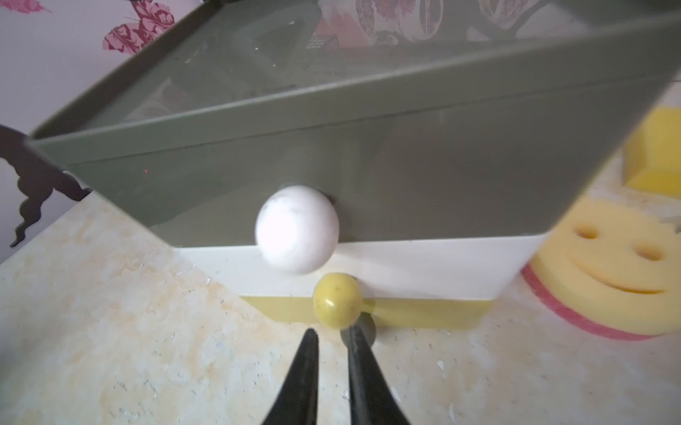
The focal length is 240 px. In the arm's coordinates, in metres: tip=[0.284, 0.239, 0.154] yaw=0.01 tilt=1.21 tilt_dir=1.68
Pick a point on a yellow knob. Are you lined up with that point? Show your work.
Yellow knob: pixel (337, 305)
Where the gripper would land if lowered straight down: (376, 392)
Error right in the image ~ -0.004 m
Error up in the image ~ 0.022 m
Image right, in the arm's axes = (cos(yaw), sin(yaw)) = (cos(0.01), sin(0.01)) = (1.000, 0.010)
Image up, in the arm's axes = (-sin(yaw), cos(yaw)) = (-0.010, 1.000)
Move = error right * image right + error up * image up = -0.004 * (1.000, 0.010) + 0.022 * (-0.010, 1.000) = (-0.004, 0.022) m
New position = tip + move = (0.284, 0.239) + (-0.004, 0.022) = (0.280, 0.261) m
Length of the move = sqrt((-0.004)**2 + 0.022**2) = 0.022 m
Lined up (within 0.02 m)? 0.022 >= 0.02, so no
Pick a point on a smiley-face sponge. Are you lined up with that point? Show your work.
Smiley-face sponge: pixel (612, 271)
Where the gripper would land if lowered straight down: (376, 392)
Error right in the image ~ 0.184 m
Error up in the image ~ 0.061 m
Image right, in the arm's axes = (cos(yaw), sin(yaw)) = (cos(0.01), sin(0.01)) = (1.000, 0.010)
Image up, in the arm's axes = (-sin(yaw), cos(yaw)) = (-0.010, 1.000)
Move = error right * image right + error up * image up = 0.184 * (1.000, 0.010) + 0.061 * (-0.010, 1.000) = (0.183, 0.063) m
New position = tip + move = (0.284, 0.239) + (0.183, 0.063) = (0.467, 0.302) m
Length of the move = sqrt(0.183**2 + 0.063**2) = 0.194 m
Lined up (within 0.02 m)? 0.194 >= 0.02, so no
